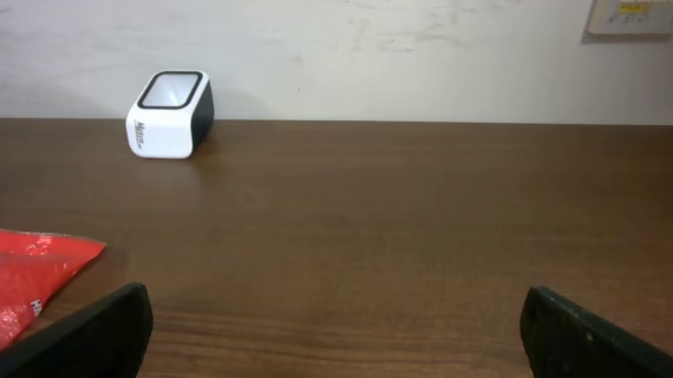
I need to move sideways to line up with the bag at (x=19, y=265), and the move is 0.253m left.
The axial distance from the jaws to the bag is 0.169m.
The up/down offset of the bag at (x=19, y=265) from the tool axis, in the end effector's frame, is 0.129m down.
